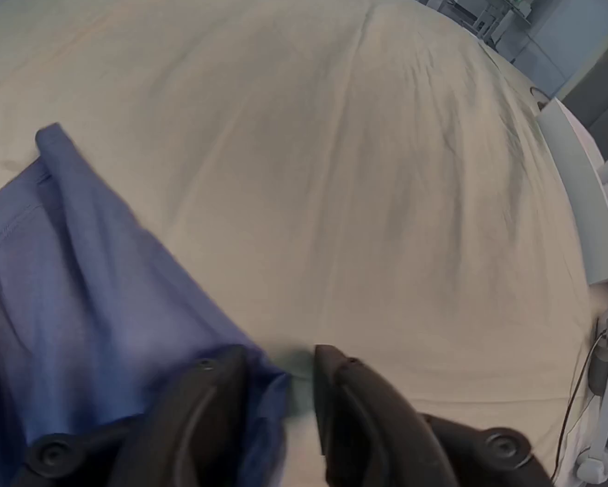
Operator: Estimate the true distance between pixel column 418, row 300 and pixel column 253, row 80.
Robot: The actual distance between pixel column 418, row 300 and pixel column 253, row 80 is close to 0.144 meters.
Operator: What's the depth of pixel column 474, row 189 in this frame?
Robot: Measured from the camera, pixel column 474, row 189 is 0.152 meters away.
Operator: Could you estimate how far pixel column 253, row 80 is from the camera?
Robot: The scene depth at pixel column 253, row 80 is 0.131 meters.
Operator: Which one's nearer, pixel column 451, row 397 or pixel column 454, row 125?
Robot: Of pixel column 451, row 397 and pixel column 454, row 125, the shallower in depth is pixel column 451, row 397.
